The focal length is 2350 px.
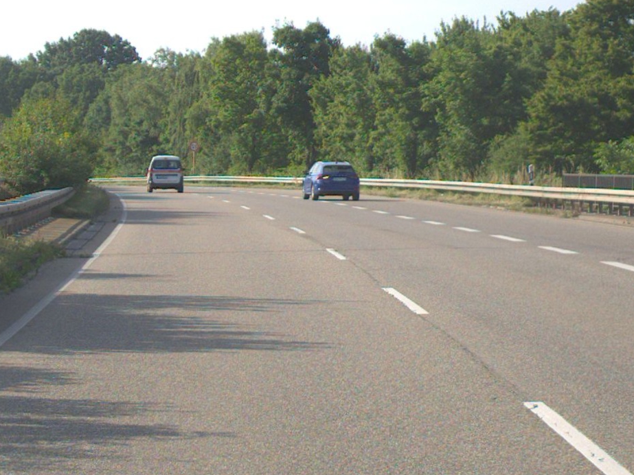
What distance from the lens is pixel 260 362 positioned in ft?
56.8

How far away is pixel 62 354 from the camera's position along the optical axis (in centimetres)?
1790

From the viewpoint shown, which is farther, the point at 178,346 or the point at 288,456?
the point at 178,346

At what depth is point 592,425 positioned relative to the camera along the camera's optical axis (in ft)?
43.5

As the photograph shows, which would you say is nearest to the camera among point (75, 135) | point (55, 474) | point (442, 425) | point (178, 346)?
point (55, 474)

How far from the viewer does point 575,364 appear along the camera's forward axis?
682 inches

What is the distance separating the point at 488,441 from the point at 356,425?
1.09 m

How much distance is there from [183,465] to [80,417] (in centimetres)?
222

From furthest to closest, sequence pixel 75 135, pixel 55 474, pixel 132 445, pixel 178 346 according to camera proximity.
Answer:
1. pixel 75 135
2. pixel 178 346
3. pixel 132 445
4. pixel 55 474

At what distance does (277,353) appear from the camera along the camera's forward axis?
59.1ft

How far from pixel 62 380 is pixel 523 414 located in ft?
11.5

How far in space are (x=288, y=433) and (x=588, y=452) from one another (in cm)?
175

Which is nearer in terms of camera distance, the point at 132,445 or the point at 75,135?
the point at 132,445

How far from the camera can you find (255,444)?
12.4 m

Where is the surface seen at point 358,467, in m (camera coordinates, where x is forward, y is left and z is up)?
(11.59, -0.21, -1.12)

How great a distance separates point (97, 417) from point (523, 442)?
263 centimetres

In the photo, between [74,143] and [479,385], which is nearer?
[479,385]

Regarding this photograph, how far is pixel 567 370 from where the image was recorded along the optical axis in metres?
16.5

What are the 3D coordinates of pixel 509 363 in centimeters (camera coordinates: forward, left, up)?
(1727, -141, -92)

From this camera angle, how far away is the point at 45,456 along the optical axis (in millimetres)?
11933

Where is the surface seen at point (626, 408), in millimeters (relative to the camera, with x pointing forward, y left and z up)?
(14283, -1864, -1026)

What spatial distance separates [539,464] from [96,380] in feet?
16.1

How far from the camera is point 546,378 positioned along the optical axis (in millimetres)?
15836
